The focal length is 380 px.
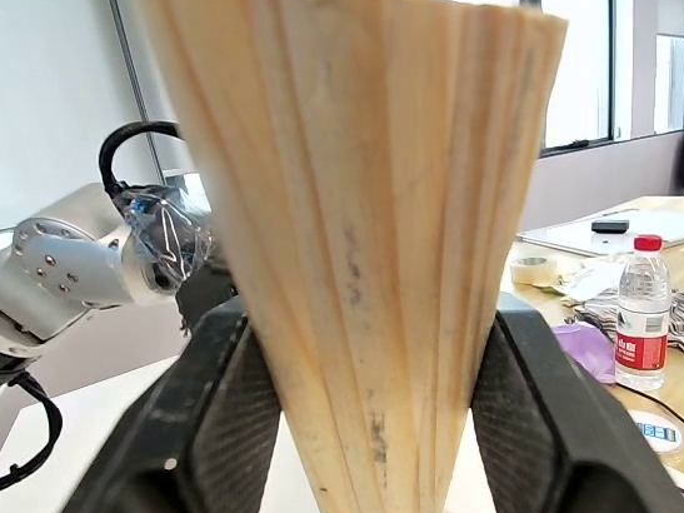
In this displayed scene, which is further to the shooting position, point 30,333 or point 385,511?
point 30,333

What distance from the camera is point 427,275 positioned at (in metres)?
0.058

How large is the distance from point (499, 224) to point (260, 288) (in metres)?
0.039

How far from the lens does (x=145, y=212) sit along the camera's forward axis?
20.6 cm

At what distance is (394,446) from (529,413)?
3.0cm

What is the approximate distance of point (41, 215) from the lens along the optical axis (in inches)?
8.34

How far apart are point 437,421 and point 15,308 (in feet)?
0.878

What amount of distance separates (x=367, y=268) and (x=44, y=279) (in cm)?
24.1

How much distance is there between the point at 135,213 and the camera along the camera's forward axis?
0.206 m

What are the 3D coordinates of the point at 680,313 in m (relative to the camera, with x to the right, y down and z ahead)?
(0.616, 0.103, 0.644)

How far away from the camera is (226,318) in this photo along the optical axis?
0.237ft

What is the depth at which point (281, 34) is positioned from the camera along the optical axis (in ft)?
0.155

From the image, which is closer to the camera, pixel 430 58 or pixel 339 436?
pixel 430 58

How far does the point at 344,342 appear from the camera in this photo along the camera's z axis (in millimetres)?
63

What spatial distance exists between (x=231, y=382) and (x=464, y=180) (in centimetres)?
4.7

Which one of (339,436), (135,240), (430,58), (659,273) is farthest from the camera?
(659,273)

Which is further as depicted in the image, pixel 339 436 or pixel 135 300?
pixel 135 300

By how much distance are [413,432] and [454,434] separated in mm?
12

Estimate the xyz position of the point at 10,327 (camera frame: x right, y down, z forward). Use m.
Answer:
(-0.200, 0.044, 0.243)

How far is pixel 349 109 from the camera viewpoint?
0.164 ft

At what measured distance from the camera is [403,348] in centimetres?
6.3

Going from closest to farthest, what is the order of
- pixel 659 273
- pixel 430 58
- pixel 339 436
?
pixel 430 58
pixel 339 436
pixel 659 273

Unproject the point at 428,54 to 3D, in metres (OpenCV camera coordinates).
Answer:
(0.011, -0.025, 0.048)
